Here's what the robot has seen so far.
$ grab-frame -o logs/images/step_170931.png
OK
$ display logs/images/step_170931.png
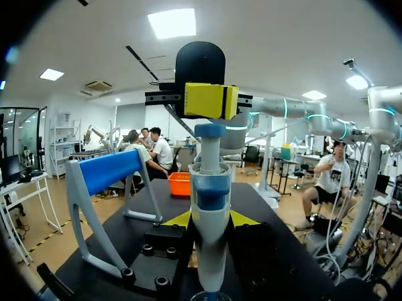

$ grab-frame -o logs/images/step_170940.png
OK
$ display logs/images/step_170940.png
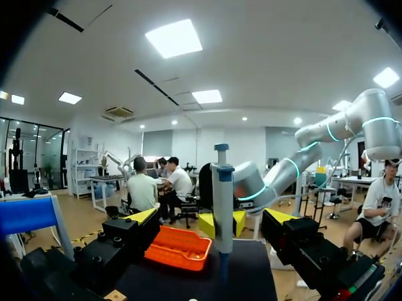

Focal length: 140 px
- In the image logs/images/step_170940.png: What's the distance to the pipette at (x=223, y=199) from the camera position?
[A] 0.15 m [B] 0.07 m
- A
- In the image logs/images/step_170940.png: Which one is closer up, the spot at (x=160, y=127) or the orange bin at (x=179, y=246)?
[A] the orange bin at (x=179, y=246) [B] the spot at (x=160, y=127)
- A
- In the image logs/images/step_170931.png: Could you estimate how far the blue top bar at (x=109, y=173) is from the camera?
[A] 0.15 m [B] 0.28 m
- B
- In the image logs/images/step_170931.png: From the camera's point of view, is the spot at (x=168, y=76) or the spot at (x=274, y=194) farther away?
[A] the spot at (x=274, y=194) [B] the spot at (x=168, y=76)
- B
